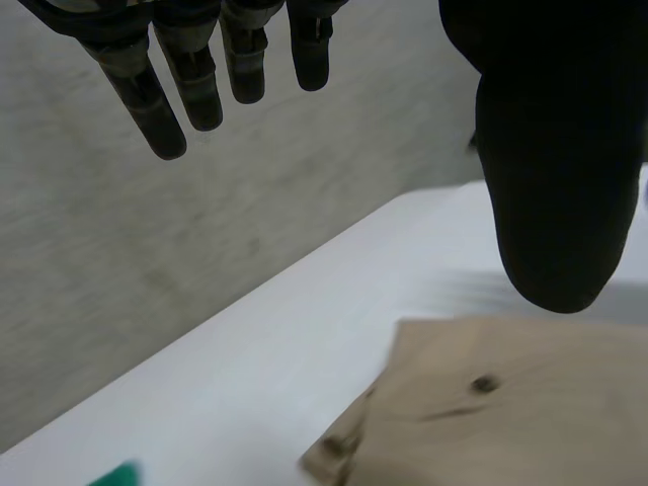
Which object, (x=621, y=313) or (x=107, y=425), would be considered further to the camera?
(x=107, y=425)

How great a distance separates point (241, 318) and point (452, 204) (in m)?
0.456

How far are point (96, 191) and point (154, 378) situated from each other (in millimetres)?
288

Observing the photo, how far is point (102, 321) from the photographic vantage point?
1.969ft

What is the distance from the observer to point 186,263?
26.70 inches

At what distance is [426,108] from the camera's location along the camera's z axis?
1068 mm

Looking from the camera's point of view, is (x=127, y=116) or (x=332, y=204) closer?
(x=127, y=116)

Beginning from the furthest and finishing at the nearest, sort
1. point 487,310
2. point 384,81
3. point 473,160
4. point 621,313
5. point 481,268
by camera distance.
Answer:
1. point 473,160
2. point 384,81
3. point 481,268
4. point 487,310
5. point 621,313

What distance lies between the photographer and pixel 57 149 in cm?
55.7

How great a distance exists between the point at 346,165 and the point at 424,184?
283mm

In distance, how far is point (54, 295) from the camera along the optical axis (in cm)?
56.1

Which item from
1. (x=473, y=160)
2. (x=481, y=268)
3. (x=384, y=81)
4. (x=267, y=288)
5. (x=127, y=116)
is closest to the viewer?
(x=481, y=268)

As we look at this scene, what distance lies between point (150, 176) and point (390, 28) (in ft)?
2.287

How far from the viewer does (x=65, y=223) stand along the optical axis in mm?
567

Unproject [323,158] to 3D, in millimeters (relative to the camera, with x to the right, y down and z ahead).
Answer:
(-3, -189, 855)

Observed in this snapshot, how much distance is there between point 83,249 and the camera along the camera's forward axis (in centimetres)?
58.2

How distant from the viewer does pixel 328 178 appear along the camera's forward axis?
0.867m

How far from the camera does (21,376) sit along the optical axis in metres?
0.540

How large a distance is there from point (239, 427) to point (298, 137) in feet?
1.915

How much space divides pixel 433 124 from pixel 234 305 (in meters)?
0.741

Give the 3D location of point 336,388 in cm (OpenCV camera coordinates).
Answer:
(1.2, 14.2, 39.6)

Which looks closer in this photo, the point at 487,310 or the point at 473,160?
the point at 487,310

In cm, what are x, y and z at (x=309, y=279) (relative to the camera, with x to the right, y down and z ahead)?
(-2.7, 5.8, 69.5)
